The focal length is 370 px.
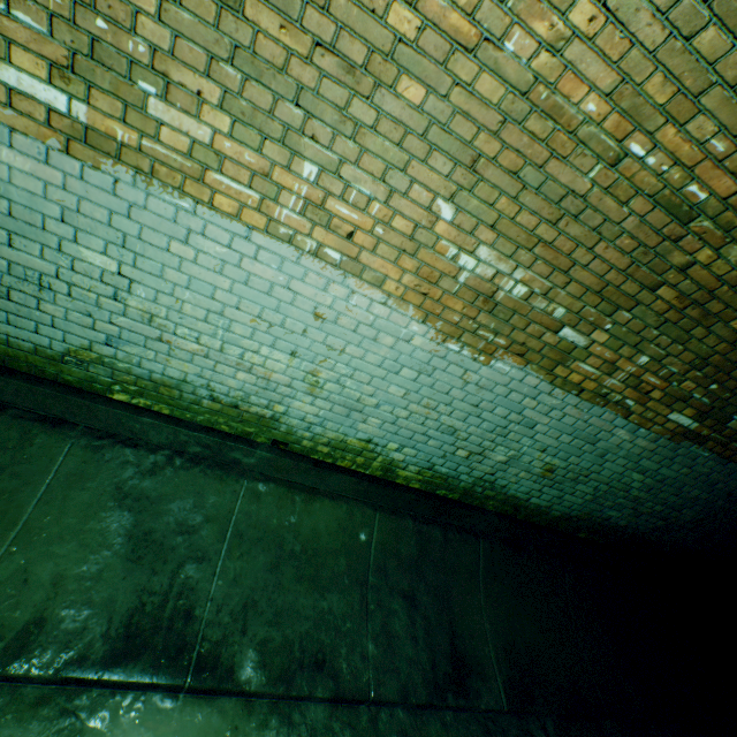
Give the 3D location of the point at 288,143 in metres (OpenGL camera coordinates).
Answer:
(-0.41, 1.16, -1.89)

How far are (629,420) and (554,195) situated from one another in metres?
2.32

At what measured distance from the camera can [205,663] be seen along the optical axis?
2.30 meters

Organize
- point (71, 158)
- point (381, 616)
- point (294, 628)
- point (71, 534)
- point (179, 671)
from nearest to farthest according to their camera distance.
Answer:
1. point (71, 158)
2. point (179, 671)
3. point (71, 534)
4. point (294, 628)
5. point (381, 616)

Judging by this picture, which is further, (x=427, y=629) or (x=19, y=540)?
(x=427, y=629)

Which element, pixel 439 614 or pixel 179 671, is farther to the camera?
pixel 439 614

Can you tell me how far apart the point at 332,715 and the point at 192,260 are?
10.3 ft

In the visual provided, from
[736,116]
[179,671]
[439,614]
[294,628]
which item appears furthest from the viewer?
[439,614]

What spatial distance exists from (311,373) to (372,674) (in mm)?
2260

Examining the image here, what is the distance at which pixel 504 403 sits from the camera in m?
3.09

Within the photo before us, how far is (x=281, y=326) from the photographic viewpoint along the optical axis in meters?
2.53

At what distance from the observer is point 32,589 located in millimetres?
2170

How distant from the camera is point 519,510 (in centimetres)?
400

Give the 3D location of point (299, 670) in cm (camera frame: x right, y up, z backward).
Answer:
(-47, -206, -251)

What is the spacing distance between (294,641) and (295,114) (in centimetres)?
330

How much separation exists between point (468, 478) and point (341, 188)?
9.34 feet

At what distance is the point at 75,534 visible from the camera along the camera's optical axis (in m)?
2.43

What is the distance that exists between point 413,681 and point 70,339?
350 centimetres

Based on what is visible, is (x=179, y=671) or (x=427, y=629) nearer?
(x=179, y=671)

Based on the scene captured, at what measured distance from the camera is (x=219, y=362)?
8.71 ft

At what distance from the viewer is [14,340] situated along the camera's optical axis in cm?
244

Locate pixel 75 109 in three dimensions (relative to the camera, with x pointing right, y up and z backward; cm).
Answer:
(-141, 124, -177)

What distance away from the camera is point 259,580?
2777mm
